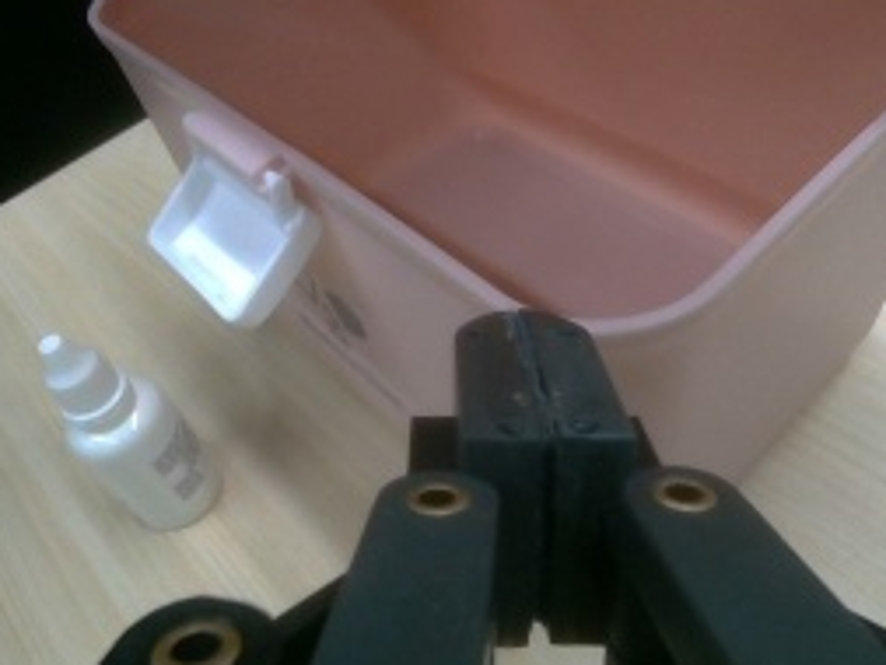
If the pink plastic box at pixel (593, 110) were slid sideways to the nearer side edge of the photo, which edge would it reach, left or right?
Right

Turn this picture through a full turn: is the pink plastic box at pixel (593, 110) then on the right or left of it?
Right

Laying a cloth over one half of the frame, left or right, which half leaves the bottle at pixel (131, 435) uncovered?
Right

